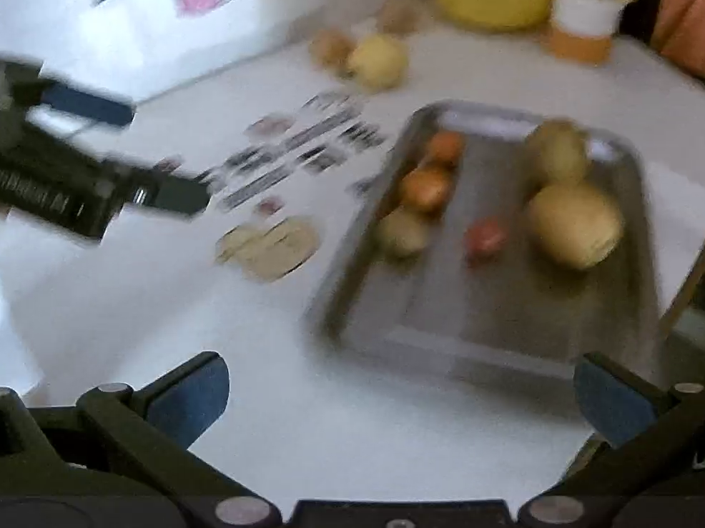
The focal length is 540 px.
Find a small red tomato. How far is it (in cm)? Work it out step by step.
Location: (487, 233)
Endpoints: (464, 244), (506, 234)
Size in pixels = sqrt((506 - 464)^2 + (244 - 234)^2) = 43 px
True size: about 2.8 cm
Depth = focal length * true size / size in pixels = 540 * 2.8 / 43 = 35.2 cm
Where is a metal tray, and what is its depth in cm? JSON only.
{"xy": [520, 311], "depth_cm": 32.0}
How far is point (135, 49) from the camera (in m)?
0.445
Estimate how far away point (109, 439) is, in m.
0.067
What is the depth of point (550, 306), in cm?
32.3
